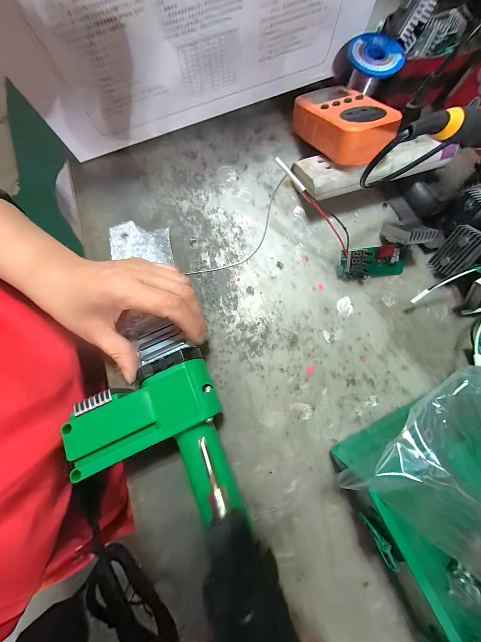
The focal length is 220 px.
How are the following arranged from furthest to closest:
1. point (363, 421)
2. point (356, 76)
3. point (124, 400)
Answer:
1. point (356, 76)
2. point (363, 421)
3. point (124, 400)

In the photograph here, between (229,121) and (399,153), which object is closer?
(399,153)

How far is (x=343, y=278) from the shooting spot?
9.87 inches

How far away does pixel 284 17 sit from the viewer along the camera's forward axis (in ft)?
0.71

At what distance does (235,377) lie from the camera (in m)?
0.23

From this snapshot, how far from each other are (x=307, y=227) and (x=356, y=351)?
0.514 ft

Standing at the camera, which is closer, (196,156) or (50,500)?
(50,500)

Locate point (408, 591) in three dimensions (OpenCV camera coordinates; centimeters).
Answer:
(14.0, 22.6, 18.1)

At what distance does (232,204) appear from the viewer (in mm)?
270

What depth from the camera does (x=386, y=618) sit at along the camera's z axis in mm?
181

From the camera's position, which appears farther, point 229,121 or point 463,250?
point 229,121

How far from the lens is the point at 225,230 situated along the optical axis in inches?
10.30

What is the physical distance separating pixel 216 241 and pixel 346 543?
0.33m

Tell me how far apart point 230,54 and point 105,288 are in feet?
0.93

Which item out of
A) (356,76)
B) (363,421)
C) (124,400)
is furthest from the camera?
(356,76)

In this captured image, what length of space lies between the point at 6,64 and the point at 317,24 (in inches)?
11.84

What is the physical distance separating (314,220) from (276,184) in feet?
0.22

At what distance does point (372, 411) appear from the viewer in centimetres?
22.2

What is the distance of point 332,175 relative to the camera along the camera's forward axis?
0.766 ft

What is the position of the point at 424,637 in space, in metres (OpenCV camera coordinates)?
(0.138, 0.237, 0.163)

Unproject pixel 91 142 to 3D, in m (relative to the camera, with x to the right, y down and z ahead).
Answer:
(-0.178, -0.213, 0.259)

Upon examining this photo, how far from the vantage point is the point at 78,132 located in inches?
9.72

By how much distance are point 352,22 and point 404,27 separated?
6.7cm
